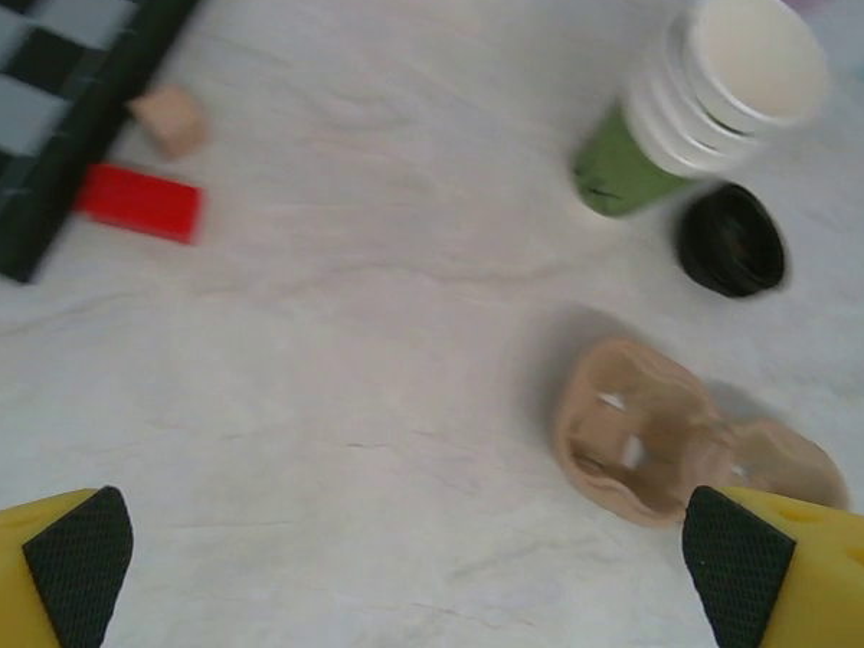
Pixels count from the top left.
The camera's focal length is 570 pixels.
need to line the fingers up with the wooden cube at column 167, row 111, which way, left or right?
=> left
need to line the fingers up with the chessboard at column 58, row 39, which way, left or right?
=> left
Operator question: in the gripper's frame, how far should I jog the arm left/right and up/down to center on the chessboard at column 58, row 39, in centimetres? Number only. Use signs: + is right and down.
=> -20.0, -6.8
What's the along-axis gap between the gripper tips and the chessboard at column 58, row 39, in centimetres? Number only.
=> 29.4
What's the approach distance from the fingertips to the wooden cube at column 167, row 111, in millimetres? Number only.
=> 290
